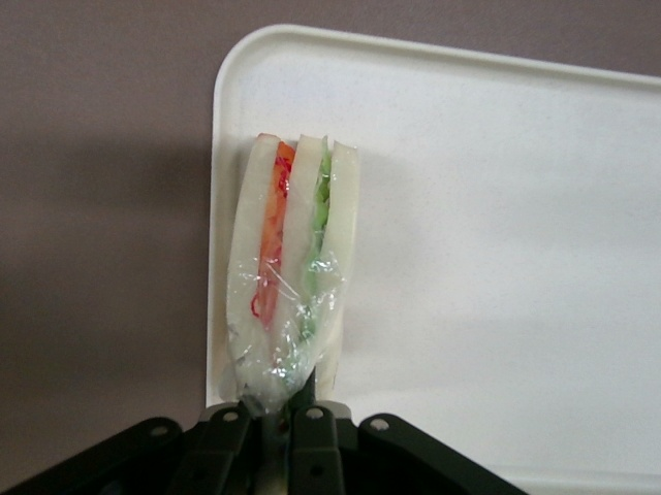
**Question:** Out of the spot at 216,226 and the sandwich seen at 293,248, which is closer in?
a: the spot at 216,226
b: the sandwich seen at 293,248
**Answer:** b

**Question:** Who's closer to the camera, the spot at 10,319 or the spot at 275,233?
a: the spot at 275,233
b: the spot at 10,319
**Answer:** a

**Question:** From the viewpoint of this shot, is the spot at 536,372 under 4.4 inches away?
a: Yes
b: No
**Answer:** b

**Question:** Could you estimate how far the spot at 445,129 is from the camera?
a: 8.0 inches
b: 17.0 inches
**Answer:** a

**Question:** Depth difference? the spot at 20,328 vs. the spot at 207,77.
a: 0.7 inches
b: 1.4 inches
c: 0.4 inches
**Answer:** b

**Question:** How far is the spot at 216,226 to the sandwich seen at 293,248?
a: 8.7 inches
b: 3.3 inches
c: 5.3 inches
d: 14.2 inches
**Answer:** b

